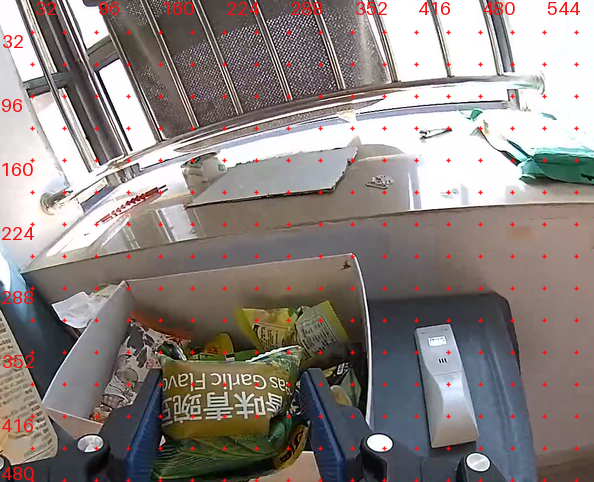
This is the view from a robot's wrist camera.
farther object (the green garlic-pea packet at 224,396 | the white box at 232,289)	The white box.
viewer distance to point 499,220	36 centimeters.
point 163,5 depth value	66 centimeters.
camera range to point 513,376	29 centimeters.
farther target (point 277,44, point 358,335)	Point 277,44.
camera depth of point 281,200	50 centimeters.
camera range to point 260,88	77 centimeters.
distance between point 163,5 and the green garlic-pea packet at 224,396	91 centimeters.
